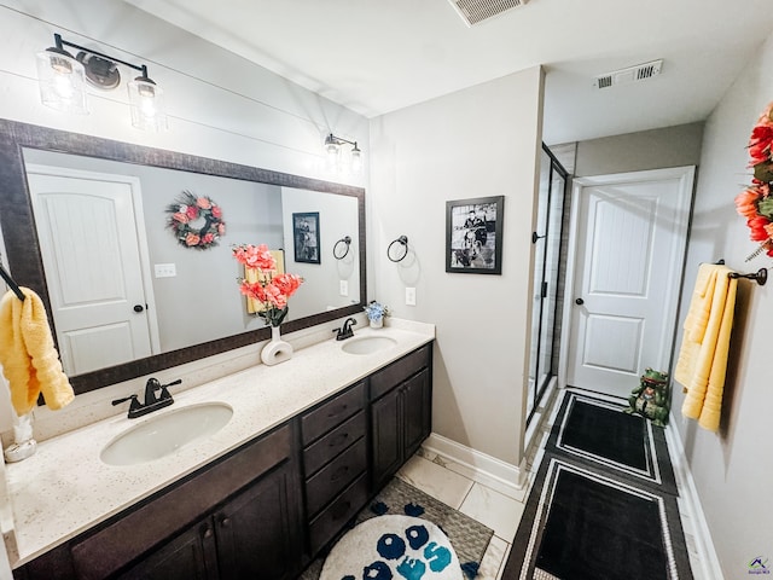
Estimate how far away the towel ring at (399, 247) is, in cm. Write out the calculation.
Edges: (400, 235), (400, 262)
Real size ~ 20.0 cm
Size in pixels = 262 - 235 = 27 px
Focal length ~ 310 px
Depth = focal length * real size / size in pixels = 310 * 20.0 / 27 = 229.6 cm
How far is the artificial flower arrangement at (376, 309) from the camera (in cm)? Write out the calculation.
Edges: (364, 311), (388, 311)
Real size ~ 18.5 cm
Size in pixels = 388 - 364 = 24 px
Depth = focal length * real size / size in pixels = 310 * 18.5 / 24 = 239.0 cm
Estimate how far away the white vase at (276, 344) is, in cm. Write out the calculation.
Edges: (273, 326), (273, 365)
Real size ~ 22.4 cm
Size in pixels = 365 - 326 = 39 px
Depth = focal length * real size / size in pixels = 310 * 22.4 / 39 = 178.1 cm
